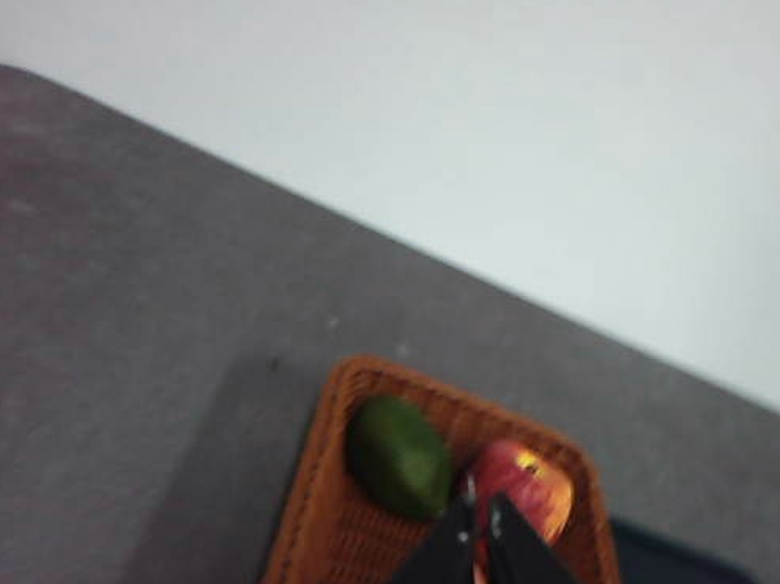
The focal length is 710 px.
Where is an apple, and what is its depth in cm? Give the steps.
Pixel: (508, 468)
Endpoints: (471, 480), (572, 499)
Size in pixels = sqrt((572 - 471)^2 + (499 - 480)^2) = 103 px
Real size ≈ 6.3 cm
Depth = focal length * real size / size in pixels = 710 * 6.3 / 103 = 43.4 cm
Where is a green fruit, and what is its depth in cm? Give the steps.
Pixel: (399, 457)
Endpoints: (365, 488), (435, 432)
Size in pixels = sqrt((435 - 365)^2 + (488 - 432)^2) = 90 px
Real size ≈ 5.4 cm
Depth = focal length * real size / size in pixels = 710 * 5.4 / 90 = 42.6 cm
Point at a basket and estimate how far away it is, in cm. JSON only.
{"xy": [339, 547], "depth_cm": 41.2}
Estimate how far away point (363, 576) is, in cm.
40.5
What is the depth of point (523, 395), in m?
0.651
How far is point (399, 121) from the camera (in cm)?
69.9
